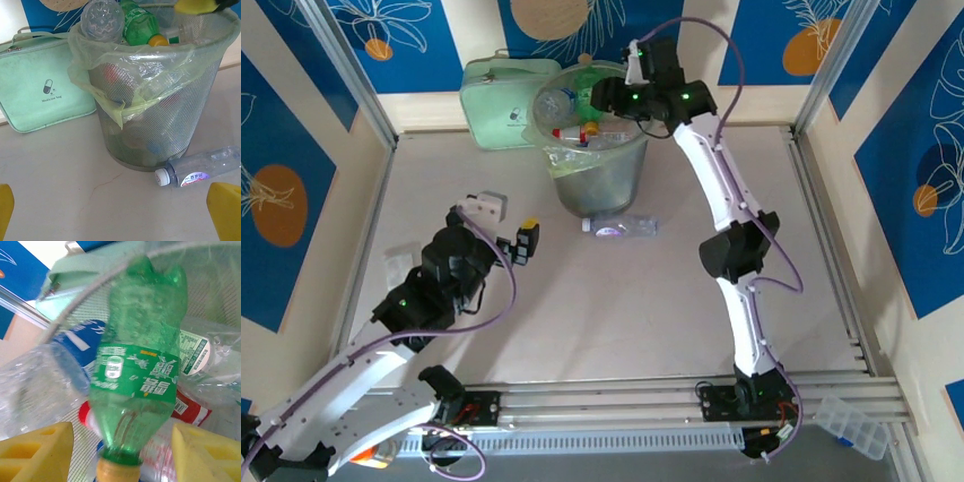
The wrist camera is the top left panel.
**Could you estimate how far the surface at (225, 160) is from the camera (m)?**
Depth: 0.418 m.

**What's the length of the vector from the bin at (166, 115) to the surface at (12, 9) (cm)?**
They're about 42.4 cm apart.

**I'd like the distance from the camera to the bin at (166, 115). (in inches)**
The camera is 13.4 in from the bin at (166, 115).

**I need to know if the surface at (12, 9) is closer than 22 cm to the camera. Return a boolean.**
false

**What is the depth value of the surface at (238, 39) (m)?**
0.736 m from the camera.

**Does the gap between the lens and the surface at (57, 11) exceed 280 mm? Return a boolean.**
true

